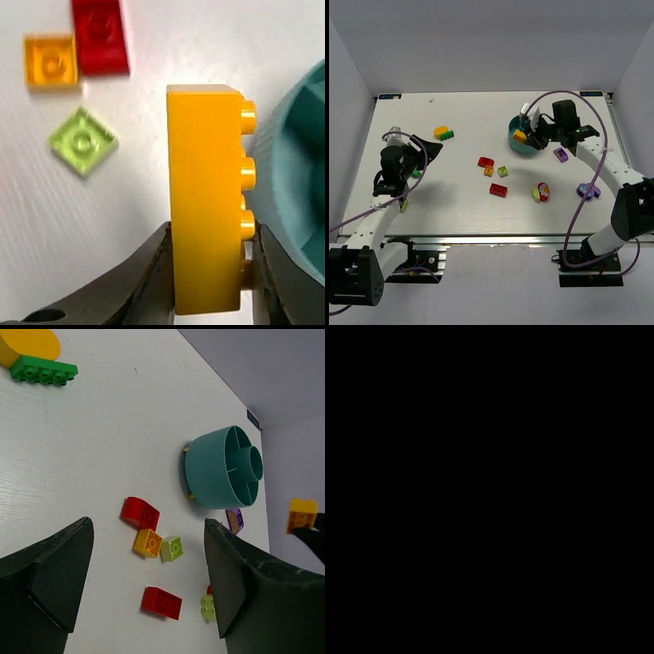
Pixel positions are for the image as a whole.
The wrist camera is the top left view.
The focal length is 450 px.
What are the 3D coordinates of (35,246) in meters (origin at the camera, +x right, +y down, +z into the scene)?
(-0.083, 0.055, 0.311)

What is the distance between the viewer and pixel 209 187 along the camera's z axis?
12.3cm

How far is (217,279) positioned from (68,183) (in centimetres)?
20.4

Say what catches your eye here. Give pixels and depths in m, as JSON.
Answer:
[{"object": "yellow brick", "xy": [206, 199], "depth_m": 0.123}]

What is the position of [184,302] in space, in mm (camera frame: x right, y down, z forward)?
(7, 40, 129)

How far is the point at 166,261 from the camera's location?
11.8 centimetres

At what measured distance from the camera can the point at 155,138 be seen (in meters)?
0.319

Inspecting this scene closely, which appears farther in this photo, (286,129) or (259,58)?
(259,58)

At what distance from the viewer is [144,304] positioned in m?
0.090

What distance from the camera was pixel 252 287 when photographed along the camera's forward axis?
125mm

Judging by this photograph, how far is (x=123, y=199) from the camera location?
0.315 m

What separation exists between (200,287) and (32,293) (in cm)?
20.9

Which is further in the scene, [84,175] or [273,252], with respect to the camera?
[84,175]

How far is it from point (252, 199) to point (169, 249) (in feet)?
0.473

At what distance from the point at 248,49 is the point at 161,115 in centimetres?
8.0

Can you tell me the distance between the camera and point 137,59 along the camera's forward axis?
0.326 meters

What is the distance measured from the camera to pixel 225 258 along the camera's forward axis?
0.126 m
